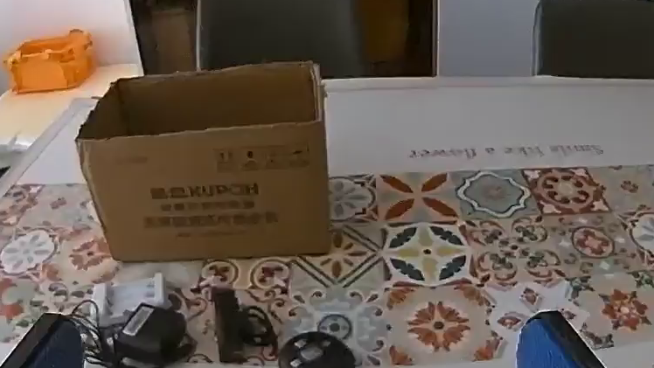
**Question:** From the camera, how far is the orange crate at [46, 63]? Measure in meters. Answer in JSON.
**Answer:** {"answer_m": 1.666}

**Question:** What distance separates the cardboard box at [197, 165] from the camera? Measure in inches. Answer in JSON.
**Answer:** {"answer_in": 18.7}

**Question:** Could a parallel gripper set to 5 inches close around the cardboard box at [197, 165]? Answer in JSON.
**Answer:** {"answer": false}

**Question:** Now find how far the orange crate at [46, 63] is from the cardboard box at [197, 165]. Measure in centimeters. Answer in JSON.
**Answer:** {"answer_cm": 145.9}

